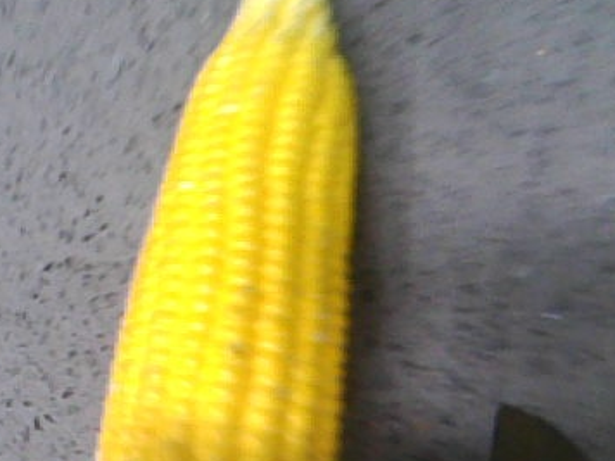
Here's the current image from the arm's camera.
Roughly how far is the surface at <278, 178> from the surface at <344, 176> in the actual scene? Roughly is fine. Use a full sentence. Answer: Measured point to point, the surface at <278, 178> and the surface at <344, 176> are 2 cm apart.
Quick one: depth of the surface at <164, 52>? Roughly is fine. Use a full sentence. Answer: The distance from the camera to the surface at <164, 52> comes out to 24 cm.
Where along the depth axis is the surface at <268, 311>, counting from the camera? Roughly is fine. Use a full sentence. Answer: The surface at <268, 311> is at a depth of 17 cm.
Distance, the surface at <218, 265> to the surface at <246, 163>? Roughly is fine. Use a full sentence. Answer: The Euclidean distance from the surface at <218, 265> to the surface at <246, 163> measures 2 cm.
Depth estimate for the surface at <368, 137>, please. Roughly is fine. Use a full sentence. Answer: From where the picture was taken, the surface at <368, 137> is about 22 cm away.
